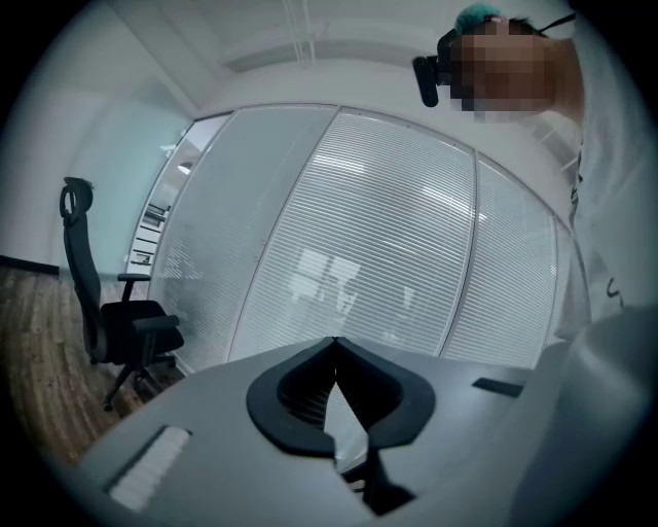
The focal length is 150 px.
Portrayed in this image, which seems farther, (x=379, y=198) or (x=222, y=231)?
(x=222, y=231)

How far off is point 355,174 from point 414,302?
2.572 feet

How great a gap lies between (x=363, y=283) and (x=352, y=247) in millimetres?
191

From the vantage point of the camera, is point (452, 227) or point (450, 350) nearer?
point (450, 350)

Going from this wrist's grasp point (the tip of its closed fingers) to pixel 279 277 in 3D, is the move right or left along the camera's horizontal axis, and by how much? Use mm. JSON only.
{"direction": "left", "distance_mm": 282}

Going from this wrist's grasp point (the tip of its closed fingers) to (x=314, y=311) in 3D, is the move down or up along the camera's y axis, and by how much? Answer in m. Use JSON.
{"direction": "down", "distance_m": 0.195}

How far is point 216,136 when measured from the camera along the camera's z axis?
110.6cm

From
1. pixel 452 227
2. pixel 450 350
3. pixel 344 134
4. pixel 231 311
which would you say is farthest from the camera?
pixel 344 134

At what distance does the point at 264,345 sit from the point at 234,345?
0.22m

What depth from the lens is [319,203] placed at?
84.2 centimetres

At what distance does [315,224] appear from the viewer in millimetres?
826

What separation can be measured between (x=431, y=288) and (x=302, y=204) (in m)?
0.83

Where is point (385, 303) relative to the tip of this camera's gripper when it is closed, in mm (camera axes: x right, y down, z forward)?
(262, 148, 615)

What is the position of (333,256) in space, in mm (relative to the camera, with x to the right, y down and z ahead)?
(18, -27, 788)

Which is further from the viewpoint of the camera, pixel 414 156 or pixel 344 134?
pixel 344 134

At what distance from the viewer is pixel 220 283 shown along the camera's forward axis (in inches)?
33.56

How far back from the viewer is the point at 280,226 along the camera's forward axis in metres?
0.85

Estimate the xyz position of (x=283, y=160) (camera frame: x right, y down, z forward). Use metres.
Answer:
(-0.319, -0.696, 0.923)

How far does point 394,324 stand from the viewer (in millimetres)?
704

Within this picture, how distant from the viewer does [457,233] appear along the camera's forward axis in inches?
28.60

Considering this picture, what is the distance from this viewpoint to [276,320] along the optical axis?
776 mm

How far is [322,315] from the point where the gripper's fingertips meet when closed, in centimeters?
67.9

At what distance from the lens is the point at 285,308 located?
2.557ft

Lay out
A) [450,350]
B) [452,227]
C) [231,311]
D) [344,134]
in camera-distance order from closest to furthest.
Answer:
[450,350] < [452,227] < [231,311] < [344,134]

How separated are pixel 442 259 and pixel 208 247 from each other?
4.750 feet

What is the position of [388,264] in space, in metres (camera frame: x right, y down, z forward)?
(0.291, 0.009, 0.751)

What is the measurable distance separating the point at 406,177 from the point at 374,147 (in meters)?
0.30
